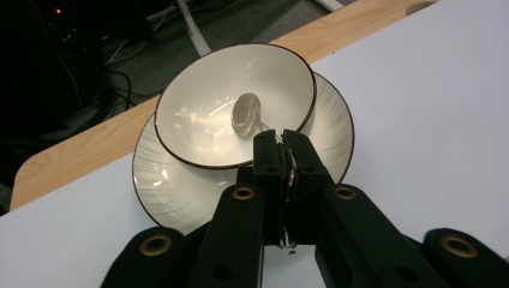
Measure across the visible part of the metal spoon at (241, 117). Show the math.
True size ≈ 2.5 cm
Edge pixels: (231, 120), (260, 112)
Apparent size = √((260 - 231)² + (120 - 112)²) = 30 px
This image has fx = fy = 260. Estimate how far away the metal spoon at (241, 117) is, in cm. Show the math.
Distance from the camera = focal length · true size / apparent size = 260 · 2.5 / 30 = 21.7 cm
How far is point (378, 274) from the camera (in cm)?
4.7
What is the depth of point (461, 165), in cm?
19.1
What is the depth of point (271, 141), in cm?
10.9
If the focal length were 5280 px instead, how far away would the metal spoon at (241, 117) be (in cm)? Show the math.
Distance from the camera = focal length · true size / apparent size = 5280 · 2.5 / 30 = 440.0 cm
